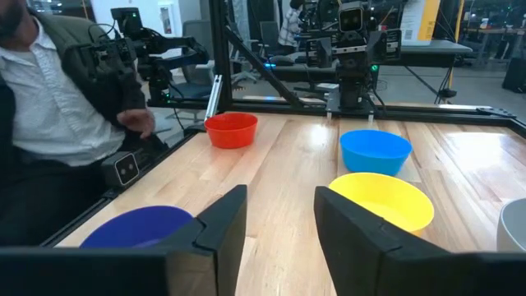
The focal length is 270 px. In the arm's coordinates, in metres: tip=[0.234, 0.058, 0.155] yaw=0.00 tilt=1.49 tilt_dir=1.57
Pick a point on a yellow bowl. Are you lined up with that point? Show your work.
Yellow bowl: pixel (384, 194)
Where the gripper would land if lowered vertically: below the image
Offset right in the image ≈ 0.155 m
Offset up in the image ≈ 0.215 m
Image right, in the arm's axes = (cos(yaw), sin(yaw)) = (cos(0.00), sin(0.00)) = (1.000, 0.000)
Image up, in the arm's axes = (-sin(yaw), cos(yaw)) = (0.000, 1.000)
Move = offset right · image right + offset up · image up = 0.155 · (1.000, 0.000) + 0.215 · (0.000, 1.000) = (0.155, 0.215) m
Goal = tip + move = (0.234, 0.058) + (0.155, 0.215) = (0.389, 0.273) m
Distance to move = √(0.155² + 0.215²) = 0.265 m
Lined up (within 0.02 m)? 0.265 ≥ 0.02, so no
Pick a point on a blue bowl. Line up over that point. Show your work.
Blue bowl: pixel (137, 228)
Where the gripper would land if lowered vertically: below the image
Offset right in the image ≈ -0.162 m
Offset up in the image ≈ 0.155 m
Image right, in the arm's axes = (cos(yaw), sin(yaw)) = (cos(0.00), sin(0.00)) = (1.000, 0.000)
Image up, in the arm's axes = (-sin(yaw), cos(yaw)) = (0.000, 1.000)
Move = offset right · image right + offset up · image up = -0.162 · (1.000, 0.000) + 0.155 · (0.000, 1.000) = (-0.162, 0.155) m
Goal = tip + move = (0.234, 0.058) + (-0.162, 0.155) = (0.072, 0.213) m
Distance to move = √((-0.162)² + 0.155²) = 0.224 m
Lined up already (within 0.02 m)? 0.224 ≥ 0.02, so no
